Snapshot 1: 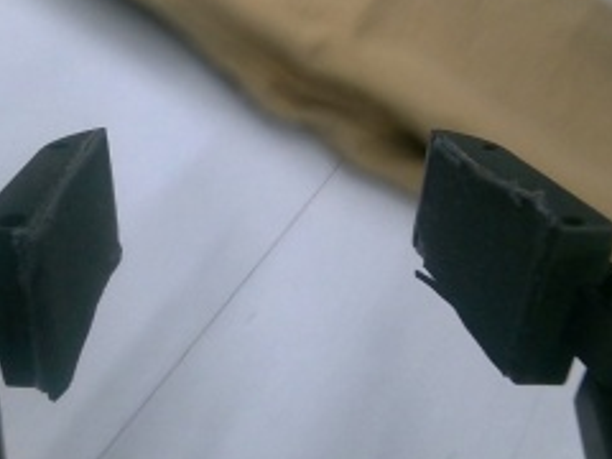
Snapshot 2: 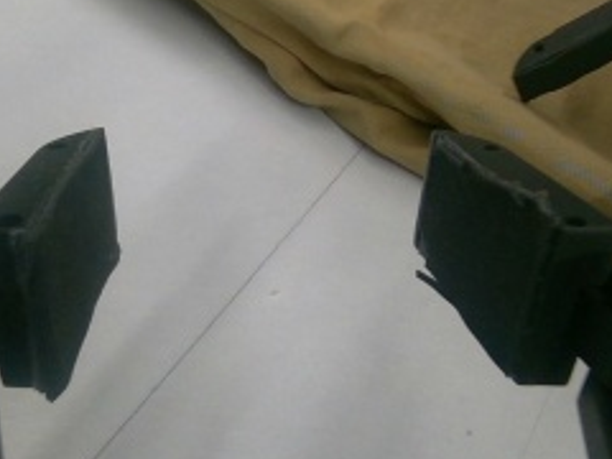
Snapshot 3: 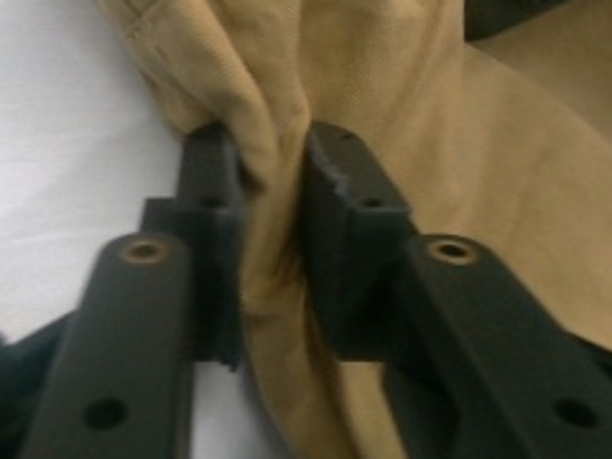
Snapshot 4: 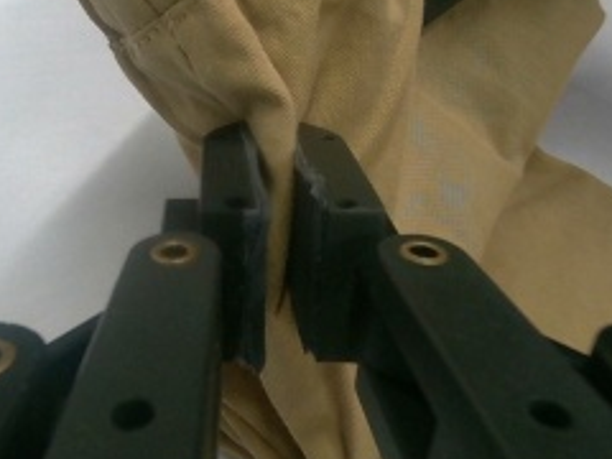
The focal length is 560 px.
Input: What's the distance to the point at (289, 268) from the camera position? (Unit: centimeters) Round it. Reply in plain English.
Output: 10 cm or so.
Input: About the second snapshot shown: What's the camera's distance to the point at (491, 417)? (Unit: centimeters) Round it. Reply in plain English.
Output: 17 cm, roughly.
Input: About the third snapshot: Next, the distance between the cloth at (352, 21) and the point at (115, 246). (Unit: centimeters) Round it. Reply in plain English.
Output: Roughly 6 cm in a straight line.
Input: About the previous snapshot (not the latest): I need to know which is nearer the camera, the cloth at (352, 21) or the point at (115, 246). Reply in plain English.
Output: That's the point at (115, 246).
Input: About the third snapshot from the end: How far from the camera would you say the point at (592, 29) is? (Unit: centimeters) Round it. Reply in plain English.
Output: Estimated at 19 cm.
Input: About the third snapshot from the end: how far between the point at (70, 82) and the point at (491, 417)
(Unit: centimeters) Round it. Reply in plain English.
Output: Estimated: 17 cm.
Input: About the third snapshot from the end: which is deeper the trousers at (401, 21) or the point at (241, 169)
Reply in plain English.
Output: The trousers at (401, 21) sits farther back.
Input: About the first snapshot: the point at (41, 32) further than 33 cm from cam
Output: No
